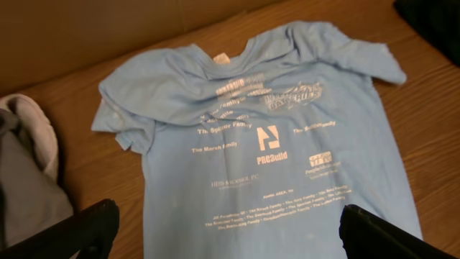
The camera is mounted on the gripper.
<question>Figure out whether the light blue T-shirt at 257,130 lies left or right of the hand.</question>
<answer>right</answer>
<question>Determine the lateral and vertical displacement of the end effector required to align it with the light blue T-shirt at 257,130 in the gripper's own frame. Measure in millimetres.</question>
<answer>right 48 millimetres, down 114 millimetres</answer>
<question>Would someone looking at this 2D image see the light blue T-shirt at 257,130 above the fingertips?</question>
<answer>yes</answer>
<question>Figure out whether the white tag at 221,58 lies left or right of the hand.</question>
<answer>left</answer>
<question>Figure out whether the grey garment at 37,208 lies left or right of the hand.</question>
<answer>left</answer>
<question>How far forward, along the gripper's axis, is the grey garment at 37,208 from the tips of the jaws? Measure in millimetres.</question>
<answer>156 millimetres</answer>
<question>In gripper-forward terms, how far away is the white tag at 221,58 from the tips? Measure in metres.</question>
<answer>0.370 metres</answer>
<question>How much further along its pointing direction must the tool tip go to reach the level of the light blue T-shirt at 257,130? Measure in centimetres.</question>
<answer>30.8 centimetres</answer>
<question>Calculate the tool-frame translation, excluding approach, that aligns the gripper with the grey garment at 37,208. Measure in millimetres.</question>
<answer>left 253 millimetres, down 153 millimetres</answer>
